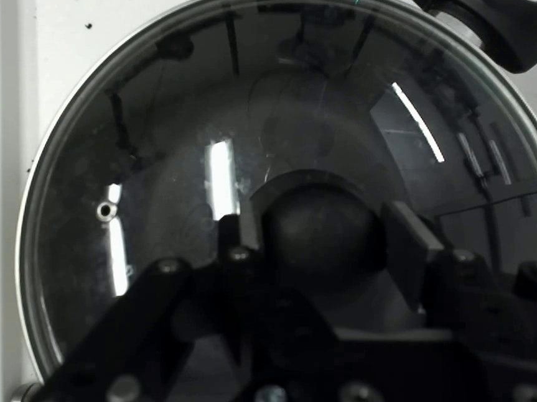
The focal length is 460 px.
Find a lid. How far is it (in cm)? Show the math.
Pixel: (294, 76)
Edge pixels: (24, 205), (525, 105)
Span in the image = sqrt((525 - 24)^2 + (205 - 105)^2) = 511 px
Actual span ≈ 22.4 cm
Depth = focal length * actual span / span in the image = 460 * 22.4 / 511 = 20.2 cm
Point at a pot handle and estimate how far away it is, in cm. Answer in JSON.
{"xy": [518, 25], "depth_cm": 22.3}
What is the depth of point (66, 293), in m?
0.205
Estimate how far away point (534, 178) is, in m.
0.199
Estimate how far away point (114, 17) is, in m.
0.338
